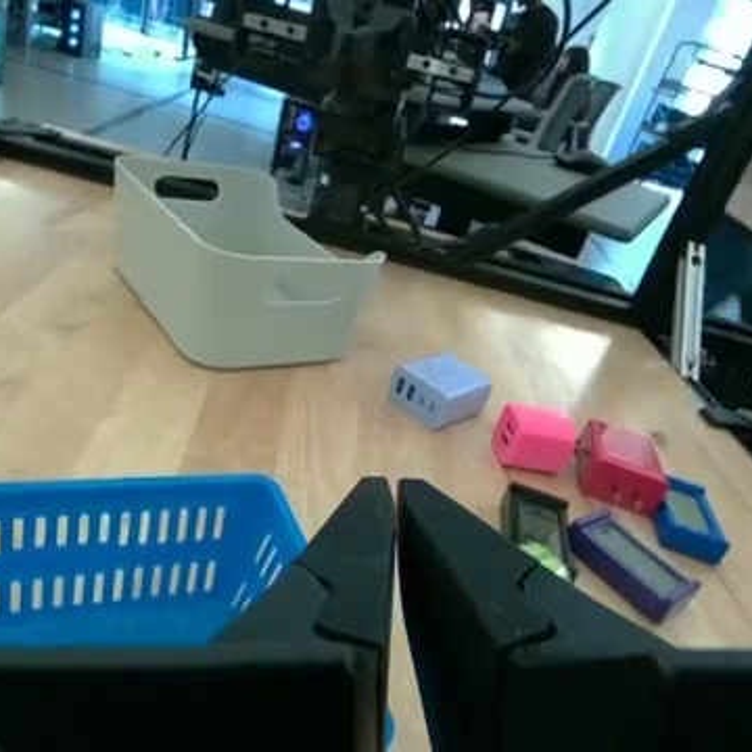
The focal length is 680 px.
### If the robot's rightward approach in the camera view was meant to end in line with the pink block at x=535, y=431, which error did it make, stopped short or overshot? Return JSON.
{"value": "stopped short"}

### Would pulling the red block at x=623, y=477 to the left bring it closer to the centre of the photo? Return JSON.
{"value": "yes"}

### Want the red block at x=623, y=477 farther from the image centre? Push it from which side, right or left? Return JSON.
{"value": "left"}

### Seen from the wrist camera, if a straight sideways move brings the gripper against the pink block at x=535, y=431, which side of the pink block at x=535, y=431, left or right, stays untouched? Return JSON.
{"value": "right"}

